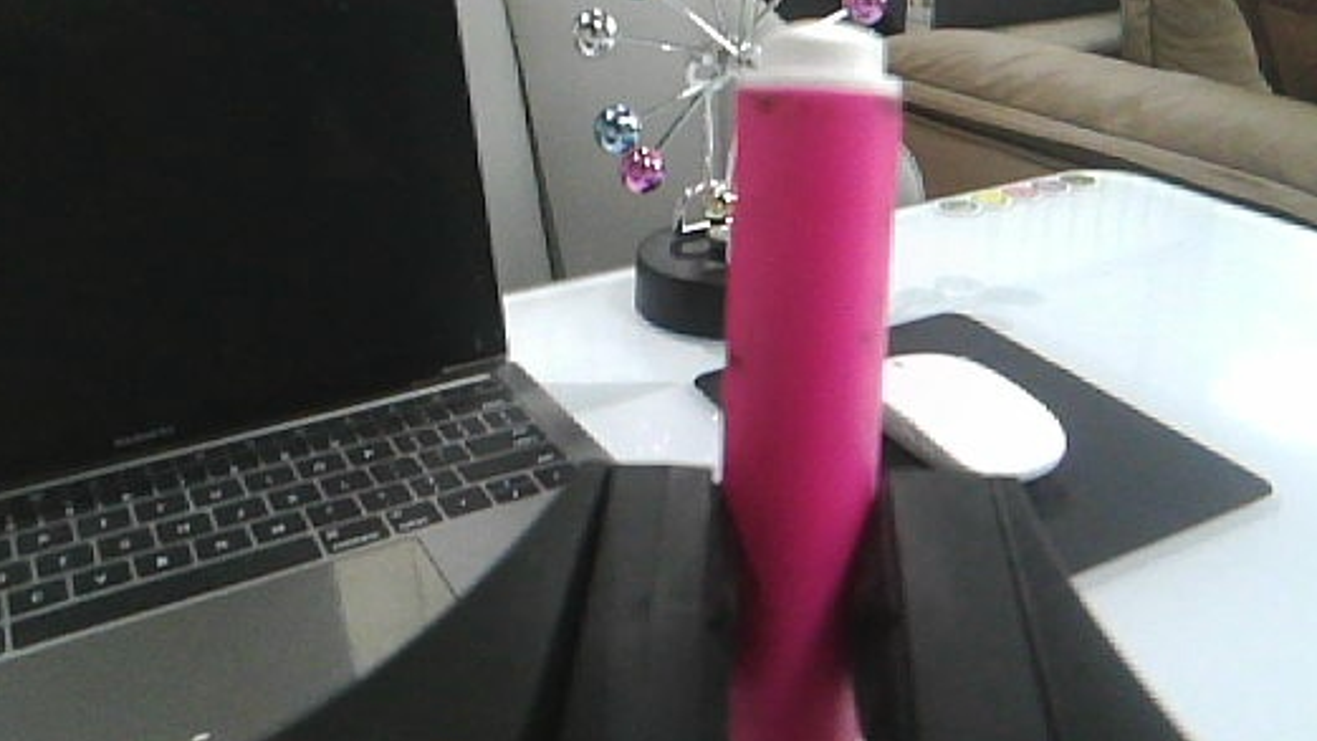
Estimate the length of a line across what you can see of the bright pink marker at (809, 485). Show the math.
True size: about 1.3 cm
Opposite edges: (723, 480), (874, 489)
Size in the image = sqrt((874 - 723)^2 + (489 - 480)^2) = 151 px
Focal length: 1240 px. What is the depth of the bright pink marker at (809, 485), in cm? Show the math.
Depth = focal length * true size / size in the image = 1240 * 1.3 / 151 = 10.7 cm
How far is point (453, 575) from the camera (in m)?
0.43
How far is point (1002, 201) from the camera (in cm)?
84.0
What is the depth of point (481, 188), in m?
0.56
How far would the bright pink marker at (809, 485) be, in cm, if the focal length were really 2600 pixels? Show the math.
Depth = focal length * true size / size in the image = 2600 * 1.3 / 151 = 22.4 cm
